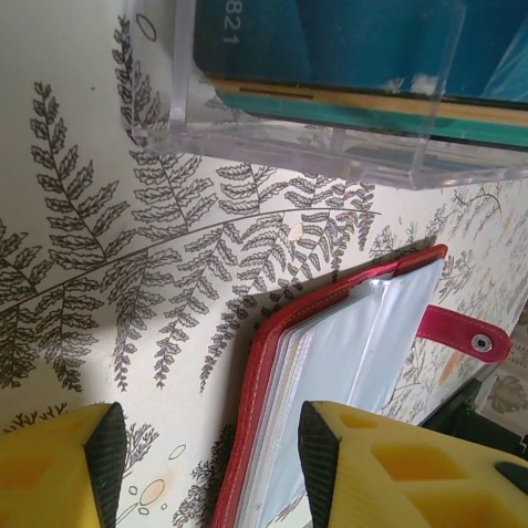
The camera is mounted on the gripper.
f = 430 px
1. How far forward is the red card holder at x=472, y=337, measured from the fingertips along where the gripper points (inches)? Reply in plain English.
Projected onto the approach axis, the distance from the fingertips to the red card holder comes to 4.8 inches.
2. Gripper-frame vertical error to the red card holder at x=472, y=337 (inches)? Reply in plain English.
The up/down offset of the red card holder at x=472, y=337 from the tool axis, in the gripper frame, is 2.5 inches down.
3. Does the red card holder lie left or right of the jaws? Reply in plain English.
Relative to the gripper, the red card holder is on the right.
